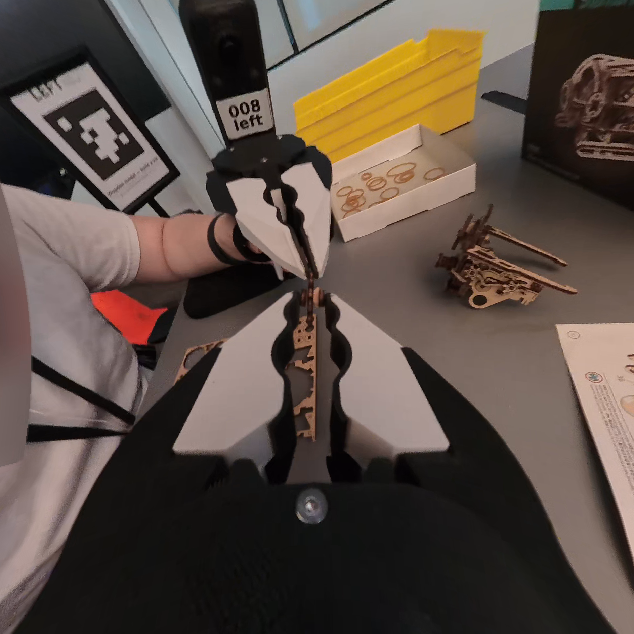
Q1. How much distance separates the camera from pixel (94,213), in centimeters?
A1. Approx. 37.1 centimeters

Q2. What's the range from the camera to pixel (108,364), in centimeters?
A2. Approx. 34.0 centimeters

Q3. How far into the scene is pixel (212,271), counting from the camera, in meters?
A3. Approx. 0.414 meters

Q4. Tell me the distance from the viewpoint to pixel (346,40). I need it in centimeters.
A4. Approx. 208.9 centimeters

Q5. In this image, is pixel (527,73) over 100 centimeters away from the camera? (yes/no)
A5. No

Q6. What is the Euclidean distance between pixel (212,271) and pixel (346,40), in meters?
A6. Approx. 2.681 meters

